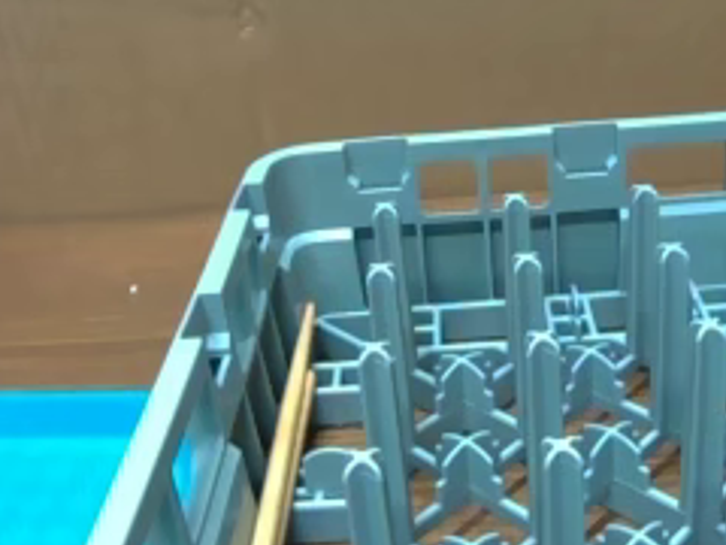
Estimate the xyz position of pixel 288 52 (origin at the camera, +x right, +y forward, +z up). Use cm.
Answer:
(-4.3, 59.0, 13.2)

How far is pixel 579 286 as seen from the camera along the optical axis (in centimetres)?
44.7

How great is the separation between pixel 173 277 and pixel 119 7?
0.165 m

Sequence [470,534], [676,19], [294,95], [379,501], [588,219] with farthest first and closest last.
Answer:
[294,95]
[676,19]
[588,219]
[470,534]
[379,501]

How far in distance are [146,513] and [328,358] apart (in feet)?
0.670

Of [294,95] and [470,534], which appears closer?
[470,534]

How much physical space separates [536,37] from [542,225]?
174 mm

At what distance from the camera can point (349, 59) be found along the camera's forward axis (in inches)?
23.11

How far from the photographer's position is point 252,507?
33.2 centimetres

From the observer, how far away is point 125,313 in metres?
0.538

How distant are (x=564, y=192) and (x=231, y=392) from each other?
183 mm

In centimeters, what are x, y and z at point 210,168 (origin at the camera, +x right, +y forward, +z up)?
(-9.5, 63.3, 6.7)

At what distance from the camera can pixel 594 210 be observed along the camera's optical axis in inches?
17.08

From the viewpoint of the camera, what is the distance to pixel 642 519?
33.5cm

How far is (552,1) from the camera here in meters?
0.554

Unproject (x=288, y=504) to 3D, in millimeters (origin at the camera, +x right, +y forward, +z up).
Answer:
(-24, 347, -79)

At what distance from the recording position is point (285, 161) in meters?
0.433

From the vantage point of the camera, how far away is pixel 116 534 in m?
0.233

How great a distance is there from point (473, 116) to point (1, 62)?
0.952 feet

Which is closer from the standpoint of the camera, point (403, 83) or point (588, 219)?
point (588, 219)

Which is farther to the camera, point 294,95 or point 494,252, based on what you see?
point 294,95

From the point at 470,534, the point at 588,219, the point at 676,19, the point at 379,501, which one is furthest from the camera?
the point at 676,19
